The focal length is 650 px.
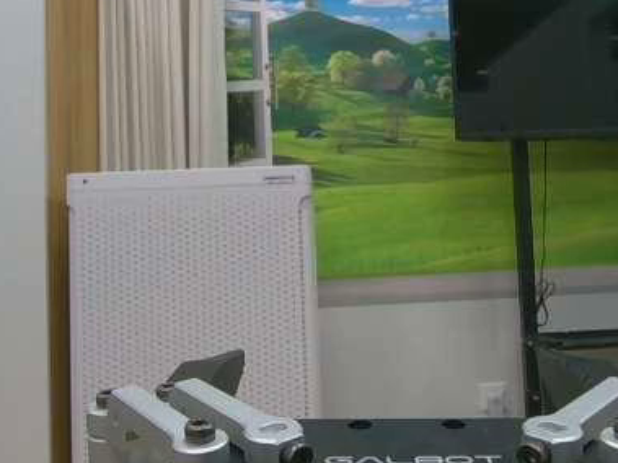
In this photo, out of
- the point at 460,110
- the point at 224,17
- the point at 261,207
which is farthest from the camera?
the point at 224,17

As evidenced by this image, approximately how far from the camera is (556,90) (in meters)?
1.715

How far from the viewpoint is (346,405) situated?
1.970 m

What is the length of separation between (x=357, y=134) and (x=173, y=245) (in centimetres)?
76.7

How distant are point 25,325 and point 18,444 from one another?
0.270 metres

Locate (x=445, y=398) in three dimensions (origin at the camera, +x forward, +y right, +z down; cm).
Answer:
(196.4, 42.4, 51.6)

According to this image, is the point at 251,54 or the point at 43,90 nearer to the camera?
the point at 43,90

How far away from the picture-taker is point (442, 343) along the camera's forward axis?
1969mm

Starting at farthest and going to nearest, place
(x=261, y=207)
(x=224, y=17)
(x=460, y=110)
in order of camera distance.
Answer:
1. (x=224, y=17)
2. (x=460, y=110)
3. (x=261, y=207)

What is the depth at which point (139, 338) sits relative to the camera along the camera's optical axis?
1487 millimetres

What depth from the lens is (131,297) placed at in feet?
4.890

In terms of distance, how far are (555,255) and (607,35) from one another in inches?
26.41

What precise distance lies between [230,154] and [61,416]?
0.888m

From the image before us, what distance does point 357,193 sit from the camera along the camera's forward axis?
199.8 cm

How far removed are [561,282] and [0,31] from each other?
1687 millimetres

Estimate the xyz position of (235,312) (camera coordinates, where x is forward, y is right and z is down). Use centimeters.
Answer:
(147.7, -16.4, 18.3)

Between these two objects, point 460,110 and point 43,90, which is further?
point 460,110

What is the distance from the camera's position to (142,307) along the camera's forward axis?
1488 mm

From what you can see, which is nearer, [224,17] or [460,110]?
[460,110]

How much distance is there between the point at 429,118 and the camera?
1.992m

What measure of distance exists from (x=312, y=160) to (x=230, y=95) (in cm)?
33.2

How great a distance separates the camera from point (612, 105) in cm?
171.2

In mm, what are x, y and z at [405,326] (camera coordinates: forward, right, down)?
(1977, 299, 295)
